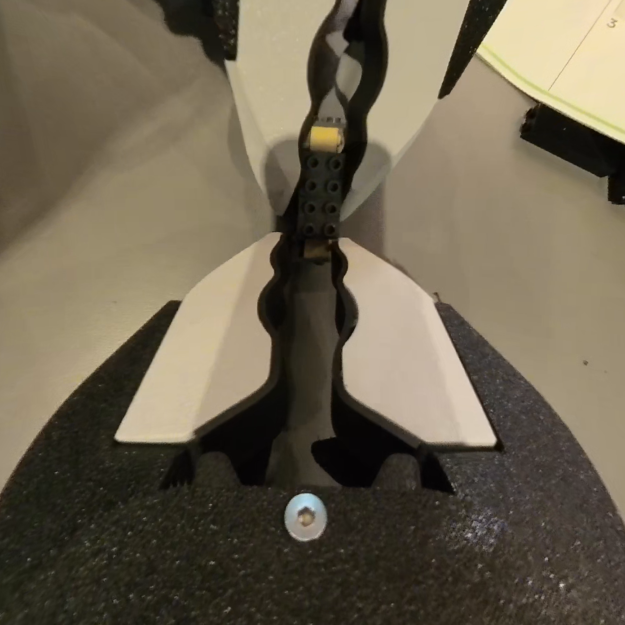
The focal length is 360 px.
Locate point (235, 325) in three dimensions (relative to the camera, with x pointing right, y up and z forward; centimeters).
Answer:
(-1.9, -0.2, 8.8)

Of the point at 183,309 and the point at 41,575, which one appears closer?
the point at 41,575

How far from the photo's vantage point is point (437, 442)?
6.6 centimetres

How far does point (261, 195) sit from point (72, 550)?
5.13 inches

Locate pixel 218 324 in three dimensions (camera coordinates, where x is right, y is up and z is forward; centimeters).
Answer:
(-2.3, -0.2, 8.7)

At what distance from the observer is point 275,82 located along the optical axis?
0.324 feet

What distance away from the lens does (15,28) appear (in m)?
0.134

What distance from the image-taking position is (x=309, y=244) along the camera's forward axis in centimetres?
13.7

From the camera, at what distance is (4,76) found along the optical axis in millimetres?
134

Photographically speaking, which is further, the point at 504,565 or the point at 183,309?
the point at 183,309

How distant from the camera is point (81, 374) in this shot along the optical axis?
0.141 meters

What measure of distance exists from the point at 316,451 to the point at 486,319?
0.313ft

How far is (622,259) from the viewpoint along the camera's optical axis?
0.592ft

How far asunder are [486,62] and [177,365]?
20.1 centimetres

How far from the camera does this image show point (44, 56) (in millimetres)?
136

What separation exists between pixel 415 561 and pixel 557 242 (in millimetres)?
177

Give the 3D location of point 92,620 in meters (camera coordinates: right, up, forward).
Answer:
(-0.025, -0.034, 0.045)

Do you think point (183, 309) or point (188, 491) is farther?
point (183, 309)

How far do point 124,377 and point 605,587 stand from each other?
0.271ft

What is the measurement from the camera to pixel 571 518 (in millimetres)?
58

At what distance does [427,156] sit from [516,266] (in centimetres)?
6.7
